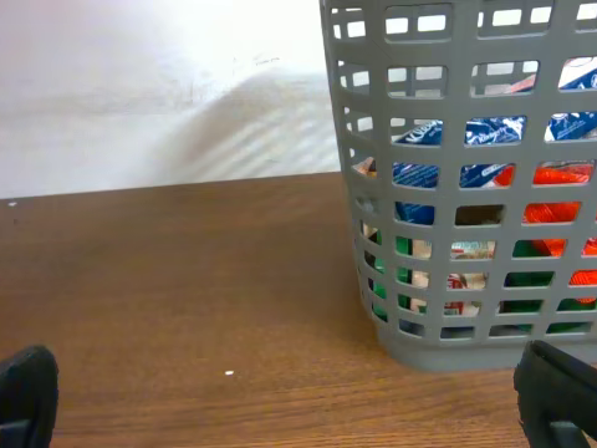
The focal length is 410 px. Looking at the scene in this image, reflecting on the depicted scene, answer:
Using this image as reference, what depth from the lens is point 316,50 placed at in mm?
541

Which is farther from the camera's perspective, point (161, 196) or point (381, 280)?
point (161, 196)

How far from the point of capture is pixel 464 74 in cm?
15.8

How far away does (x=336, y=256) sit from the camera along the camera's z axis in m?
0.429

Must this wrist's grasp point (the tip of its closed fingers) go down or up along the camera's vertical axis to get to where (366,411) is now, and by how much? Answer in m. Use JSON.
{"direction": "down", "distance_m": 0.093}

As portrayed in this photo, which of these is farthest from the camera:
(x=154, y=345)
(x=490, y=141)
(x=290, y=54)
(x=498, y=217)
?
(x=290, y=54)

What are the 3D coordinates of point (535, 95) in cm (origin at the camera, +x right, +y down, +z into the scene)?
(9.7, -5.3, 16.0)

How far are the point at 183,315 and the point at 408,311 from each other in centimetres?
21.3

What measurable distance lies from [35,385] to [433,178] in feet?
0.582

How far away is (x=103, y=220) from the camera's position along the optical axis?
54.8 centimetres

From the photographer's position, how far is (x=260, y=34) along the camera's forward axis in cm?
53.2

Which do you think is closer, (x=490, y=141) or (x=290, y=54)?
(x=490, y=141)

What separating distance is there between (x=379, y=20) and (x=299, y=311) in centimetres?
26.0

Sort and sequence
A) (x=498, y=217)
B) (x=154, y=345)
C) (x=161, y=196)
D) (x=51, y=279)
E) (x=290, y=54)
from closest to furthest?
(x=498, y=217)
(x=154, y=345)
(x=51, y=279)
(x=290, y=54)
(x=161, y=196)

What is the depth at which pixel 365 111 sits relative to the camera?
0.190m

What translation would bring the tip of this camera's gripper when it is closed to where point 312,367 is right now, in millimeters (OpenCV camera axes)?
(9, 76, 212)

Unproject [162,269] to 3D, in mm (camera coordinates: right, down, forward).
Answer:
(-146, 49, 440)

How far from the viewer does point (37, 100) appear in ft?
1.877

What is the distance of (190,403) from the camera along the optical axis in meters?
0.290

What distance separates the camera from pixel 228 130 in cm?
59.5

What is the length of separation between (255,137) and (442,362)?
423 mm

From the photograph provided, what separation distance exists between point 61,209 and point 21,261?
0.131m

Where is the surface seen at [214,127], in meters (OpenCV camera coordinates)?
(-0.122, -0.140, 0.593)

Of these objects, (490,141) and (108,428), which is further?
(108,428)

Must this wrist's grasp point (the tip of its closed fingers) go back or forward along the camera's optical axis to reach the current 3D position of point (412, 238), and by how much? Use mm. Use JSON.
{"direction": "forward", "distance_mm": 121}

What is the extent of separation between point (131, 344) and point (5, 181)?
0.451m

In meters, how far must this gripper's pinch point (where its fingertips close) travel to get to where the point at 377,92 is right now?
0.128
